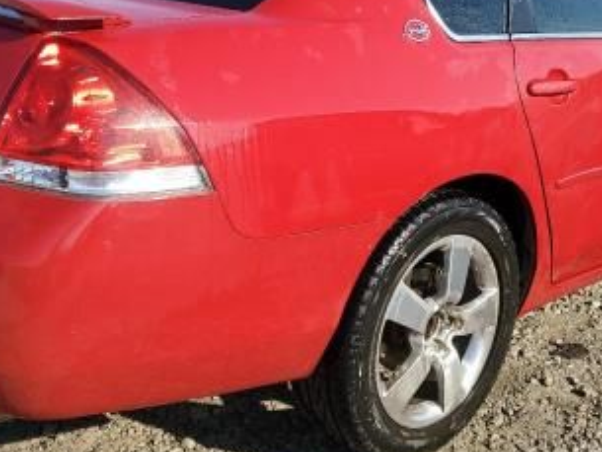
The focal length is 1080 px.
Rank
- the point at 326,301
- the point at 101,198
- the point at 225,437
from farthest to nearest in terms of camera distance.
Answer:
the point at 225,437
the point at 326,301
the point at 101,198

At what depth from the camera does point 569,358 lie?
380 centimetres

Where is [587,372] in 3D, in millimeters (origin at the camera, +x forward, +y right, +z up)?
(3705, 974, -496)

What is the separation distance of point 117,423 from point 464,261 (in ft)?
3.63

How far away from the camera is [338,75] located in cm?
255

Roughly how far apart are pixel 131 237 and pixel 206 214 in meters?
0.17

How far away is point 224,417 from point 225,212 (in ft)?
3.55

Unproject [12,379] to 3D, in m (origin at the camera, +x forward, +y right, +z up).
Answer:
(2.28, -0.60, -0.32)

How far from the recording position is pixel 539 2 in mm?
3203

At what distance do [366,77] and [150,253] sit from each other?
0.71 meters

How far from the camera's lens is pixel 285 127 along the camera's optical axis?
2.42m

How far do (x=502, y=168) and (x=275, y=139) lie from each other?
0.81 meters

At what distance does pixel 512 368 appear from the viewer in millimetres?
3688

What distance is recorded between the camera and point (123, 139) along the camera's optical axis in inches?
87.6

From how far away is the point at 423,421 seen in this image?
3020mm

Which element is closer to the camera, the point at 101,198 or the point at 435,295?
the point at 101,198

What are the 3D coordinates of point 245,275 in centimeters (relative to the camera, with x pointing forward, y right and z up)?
(242, -12, -11)

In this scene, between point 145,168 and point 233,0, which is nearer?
point 145,168

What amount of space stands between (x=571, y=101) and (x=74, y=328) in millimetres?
1655

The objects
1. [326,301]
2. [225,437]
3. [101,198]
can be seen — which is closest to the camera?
[101,198]

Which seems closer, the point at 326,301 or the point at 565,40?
the point at 326,301

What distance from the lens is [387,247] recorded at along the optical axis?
2.71m

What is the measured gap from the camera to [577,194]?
3.26m
